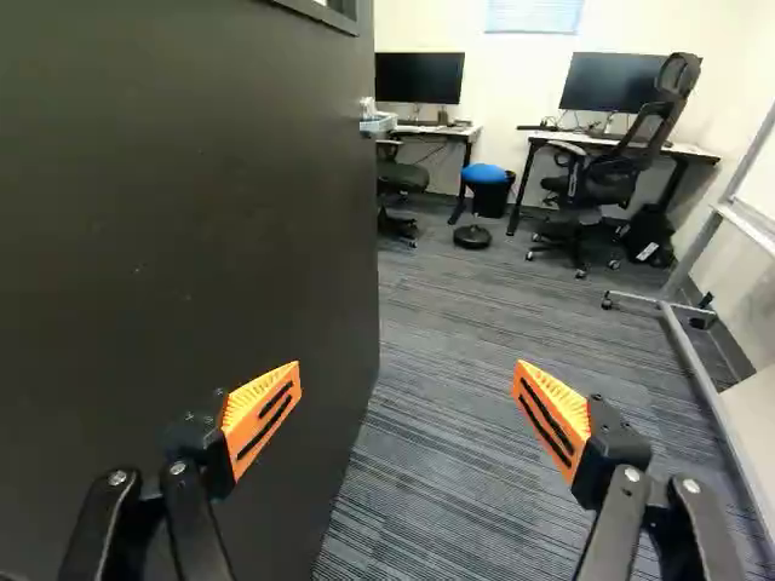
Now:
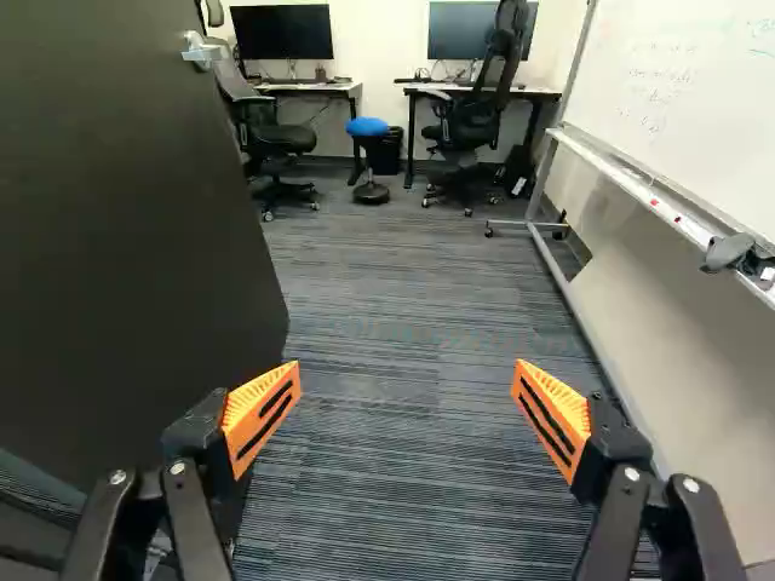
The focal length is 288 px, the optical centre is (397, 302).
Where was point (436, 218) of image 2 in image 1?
[542, 275]
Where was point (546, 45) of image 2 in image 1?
[698, 104]
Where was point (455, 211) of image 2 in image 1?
[566, 270]
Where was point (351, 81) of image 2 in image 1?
[471, 125]
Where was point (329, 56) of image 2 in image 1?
[455, 101]
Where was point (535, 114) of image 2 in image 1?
[679, 173]
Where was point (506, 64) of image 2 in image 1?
[663, 124]
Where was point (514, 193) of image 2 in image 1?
[639, 258]
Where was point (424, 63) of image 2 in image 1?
[553, 112]
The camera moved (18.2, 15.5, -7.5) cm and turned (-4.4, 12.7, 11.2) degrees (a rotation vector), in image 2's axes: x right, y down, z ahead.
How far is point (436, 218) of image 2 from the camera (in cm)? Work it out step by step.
Match in image 1: (542, 275)
Lens distortion: small
Without the rotation = (542, 275) rotated by (4.4, -12.7, -11.2) degrees = (461, 236)
Disparity in x = 461 − 436 = 25 px
Pixels from centre = 461 − 397 = 64 px
Depth = (focal length × move right − pixels from centre × move ahead) ÷ disparity = (288 × 18.2 − 64 × (-7.5)) ÷ 25 = (5241.6 − (-480)) ÷ 25 = 5721.6 ÷ 25 = 228.9 cm
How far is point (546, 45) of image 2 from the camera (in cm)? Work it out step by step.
Match in image 1: (698, 104)
Lens distortion: too large to triangulate
Depth ≈ 239.9 cm
